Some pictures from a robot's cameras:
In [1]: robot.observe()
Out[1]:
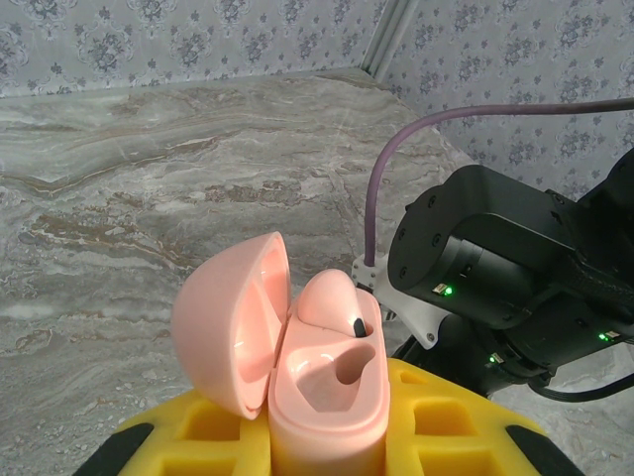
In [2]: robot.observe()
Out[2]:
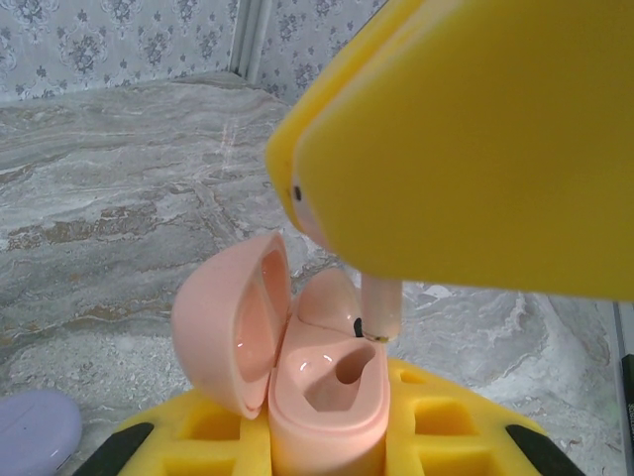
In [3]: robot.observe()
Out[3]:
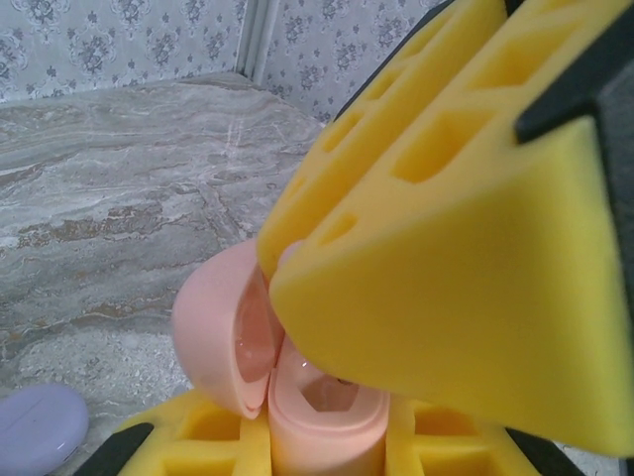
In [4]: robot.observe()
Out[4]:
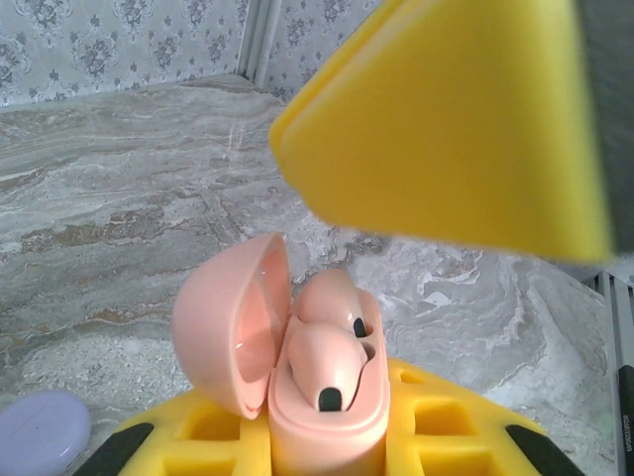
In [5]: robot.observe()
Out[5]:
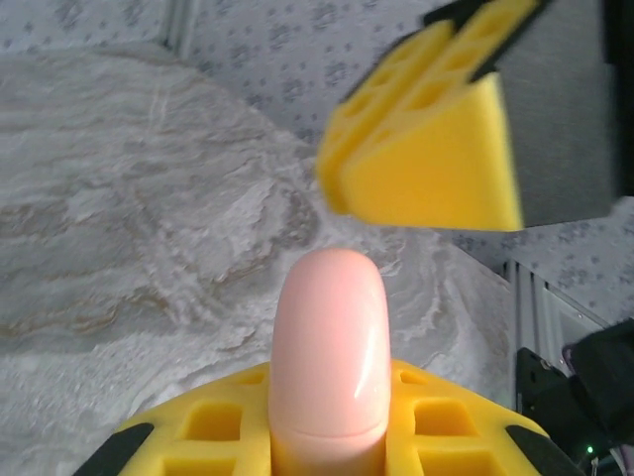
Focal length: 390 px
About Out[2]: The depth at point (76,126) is 441mm.
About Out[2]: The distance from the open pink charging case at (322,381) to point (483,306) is 405mm.
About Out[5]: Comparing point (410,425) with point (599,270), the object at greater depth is point (599,270).
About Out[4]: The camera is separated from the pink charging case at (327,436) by 57mm.
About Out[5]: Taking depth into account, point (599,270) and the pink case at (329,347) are 730mm apart.
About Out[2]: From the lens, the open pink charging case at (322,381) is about 71mm away.
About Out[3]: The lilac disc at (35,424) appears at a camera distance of 207mm.
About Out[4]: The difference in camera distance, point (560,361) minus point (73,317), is 137mm.
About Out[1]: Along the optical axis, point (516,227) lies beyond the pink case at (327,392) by 91mm.
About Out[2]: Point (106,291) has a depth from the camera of 298mm.
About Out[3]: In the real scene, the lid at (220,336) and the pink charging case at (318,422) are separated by 20mm, point to point.
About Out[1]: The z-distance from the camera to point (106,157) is 412mm.
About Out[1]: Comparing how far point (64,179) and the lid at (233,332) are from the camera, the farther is point (64,179).
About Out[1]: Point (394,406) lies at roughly 67mm from the camera.
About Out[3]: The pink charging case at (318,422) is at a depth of 58mm.
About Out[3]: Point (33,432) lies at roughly 205mm from the camera.
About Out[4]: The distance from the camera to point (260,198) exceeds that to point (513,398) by 101mm.
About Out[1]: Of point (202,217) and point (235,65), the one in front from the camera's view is point (202,217).
